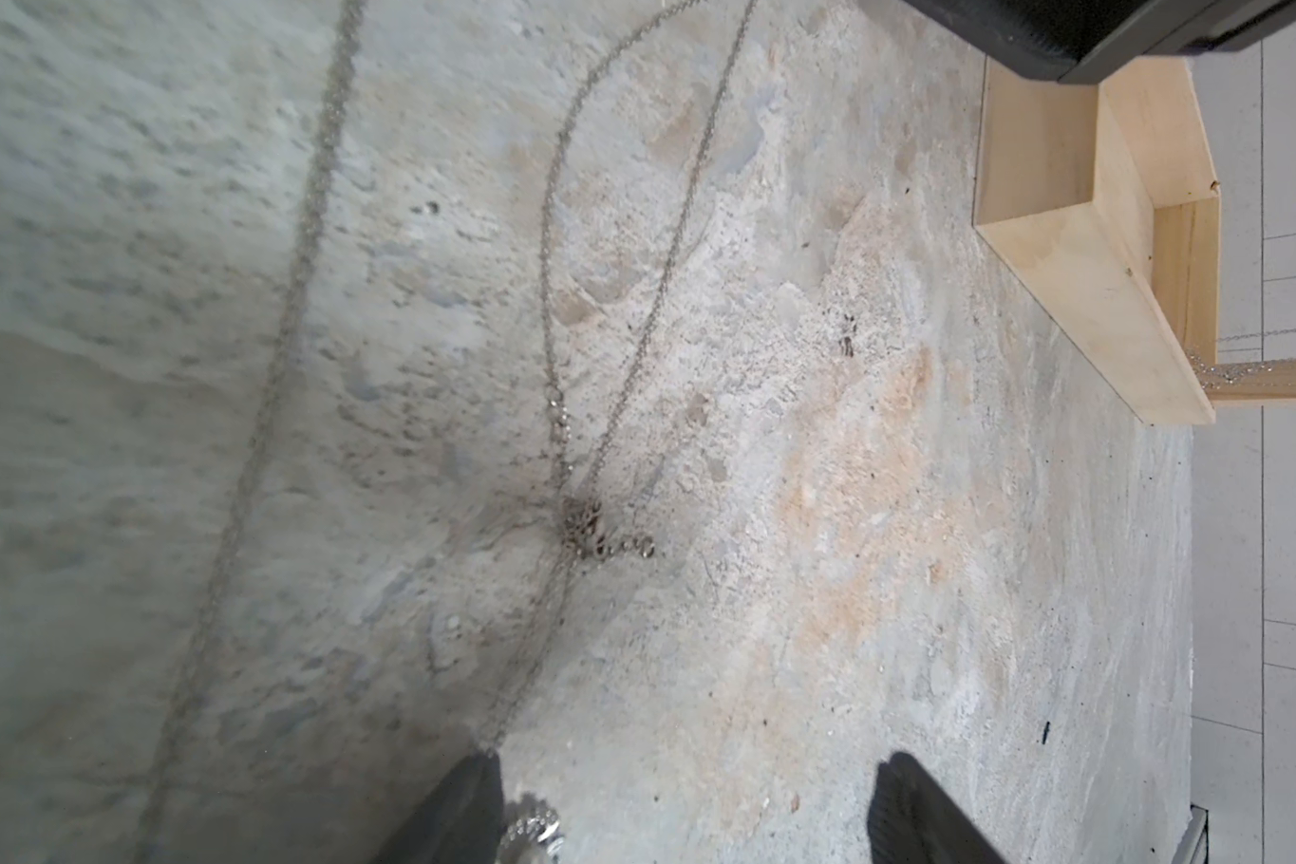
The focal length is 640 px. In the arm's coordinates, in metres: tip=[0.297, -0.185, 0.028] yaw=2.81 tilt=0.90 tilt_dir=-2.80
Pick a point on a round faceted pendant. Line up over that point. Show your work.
Round faceted pendant: at (525, 847)
Going straight down, the gripper lands at: (589, 725)
Gap right in the picture ≈ -0.013 m
Gap up in the picture ≈ -0.015 m
Picture right, in the arm's axes = (cos(yaw), sin(yaw)) = (cos(2.81), sin(2.81)) = (-0.946, 0.326)
Picture up, in the arm's axes = (-sin(yaw), cos(yaw)) = (-0.326, -0.946)
Move = gap right × picture right + gap up × picture up = -0.013 × (-0.946, 0.326) + (-0.015) × (-0.326, -0.946) = (0.017, 0.010) m
New position = tip + move = (0.297, -0.185) + (0.017, 0.010) = (0.314, -0.175) m
Length of the move = √(0.017² + 0.010²) = 0.01972 m
Lined up to begin with (within 0.02 m)? 0.01972 < 0.02, so yes
